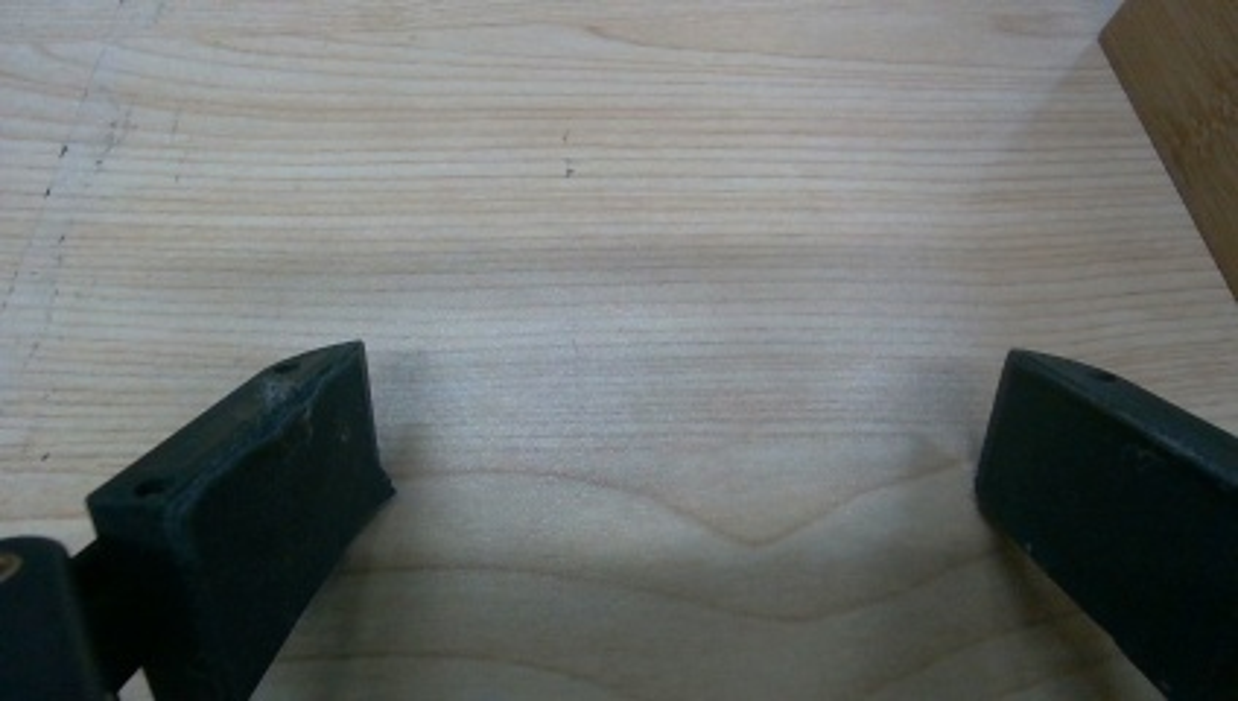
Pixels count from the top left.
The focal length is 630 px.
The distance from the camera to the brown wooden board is 12.3 cm.
